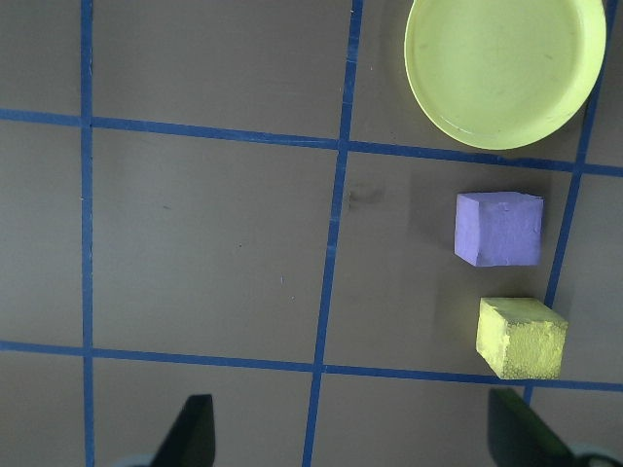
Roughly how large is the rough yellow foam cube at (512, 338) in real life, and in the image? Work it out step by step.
Actual size ≈ 8.4 cm
Edge pixels: (477, 338), (565, 338)
Apparent size = 565 − 477 = 88 px
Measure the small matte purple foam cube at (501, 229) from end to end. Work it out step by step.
Actual size ≈ 7.5 cm
Edge pixels: (456, 229), (540, 229)
Apparent size = 540 − 456 = 84 px
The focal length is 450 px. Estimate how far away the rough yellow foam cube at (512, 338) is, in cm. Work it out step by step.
Distance from the camera = focal length × actual size ÷ apparent size = 450 × 8.4 ÷ 88 = 43.0 cm
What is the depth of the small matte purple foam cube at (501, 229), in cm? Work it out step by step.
Distance from the camera = focal length × actual size ÷ apparent size = 450 × 7.5 ÷ 84 = 40.2 cm
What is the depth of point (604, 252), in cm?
47.0
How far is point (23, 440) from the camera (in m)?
0.496
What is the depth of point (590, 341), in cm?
49.3
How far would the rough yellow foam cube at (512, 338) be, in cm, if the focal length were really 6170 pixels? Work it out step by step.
Distance from the camera = focal length × actual size ÷ apparent size = 6170 × 8.4 ÷ 88 = 589.0 cm
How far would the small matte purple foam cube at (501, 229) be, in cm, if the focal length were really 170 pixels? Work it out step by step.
Distance from the camera = focal length × actual size ÷ apparent size = 170 × 7.5 ÷ 84 = 15.2 cm
